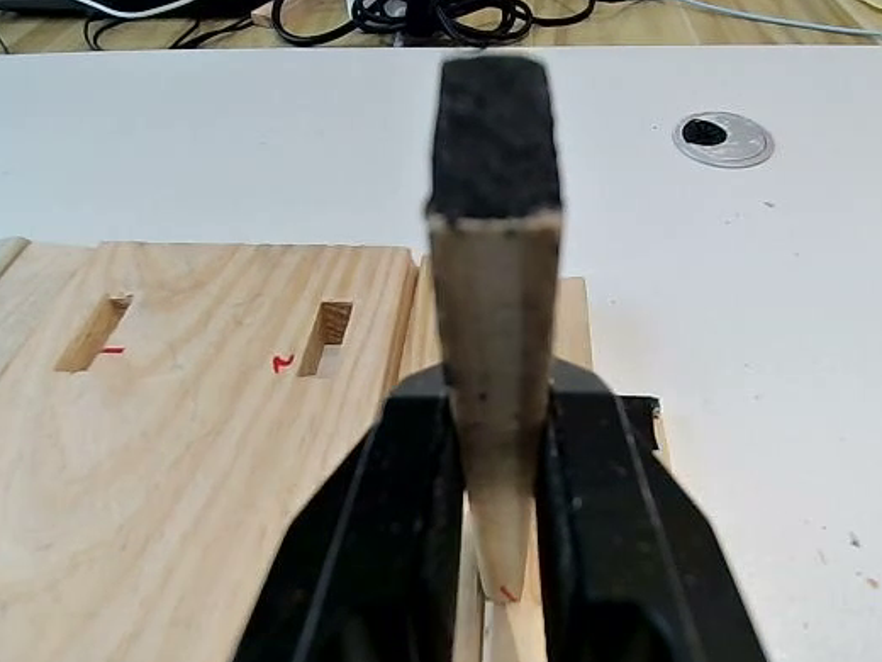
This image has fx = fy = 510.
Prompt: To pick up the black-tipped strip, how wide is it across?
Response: Roughly 1.4 cm.

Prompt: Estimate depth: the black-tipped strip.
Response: Roughly 5.5 cm.

